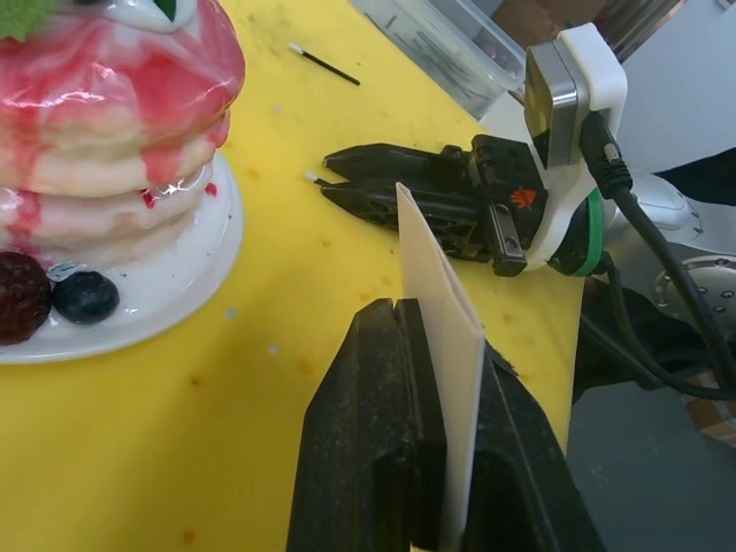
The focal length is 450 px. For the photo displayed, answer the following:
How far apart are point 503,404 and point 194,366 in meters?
0.10

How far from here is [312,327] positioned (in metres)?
0.16

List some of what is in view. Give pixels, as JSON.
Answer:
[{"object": "matchbox", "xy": [443, 334]}]

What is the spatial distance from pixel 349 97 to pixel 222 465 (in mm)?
230

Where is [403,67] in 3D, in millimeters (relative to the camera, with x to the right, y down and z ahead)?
(28, -164, 366)

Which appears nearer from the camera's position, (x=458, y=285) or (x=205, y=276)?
(x=458, y=285)

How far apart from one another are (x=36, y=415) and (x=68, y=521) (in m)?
0.03

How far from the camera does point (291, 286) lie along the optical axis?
16.6 centimetres

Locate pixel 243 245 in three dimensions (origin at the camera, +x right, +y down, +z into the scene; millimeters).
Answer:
(-46, -9, 165)

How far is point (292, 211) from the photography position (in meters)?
0.19

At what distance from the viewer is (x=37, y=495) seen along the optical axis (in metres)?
0.09

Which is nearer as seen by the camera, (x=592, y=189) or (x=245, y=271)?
(x=245, y=271)

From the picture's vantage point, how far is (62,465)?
0.325ft

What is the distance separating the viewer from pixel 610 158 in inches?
6.34

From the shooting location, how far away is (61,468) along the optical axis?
0.10 meters

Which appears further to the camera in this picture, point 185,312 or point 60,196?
point 185,312

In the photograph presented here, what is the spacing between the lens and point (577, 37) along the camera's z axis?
0.591 feet

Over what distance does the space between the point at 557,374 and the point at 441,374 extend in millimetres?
190
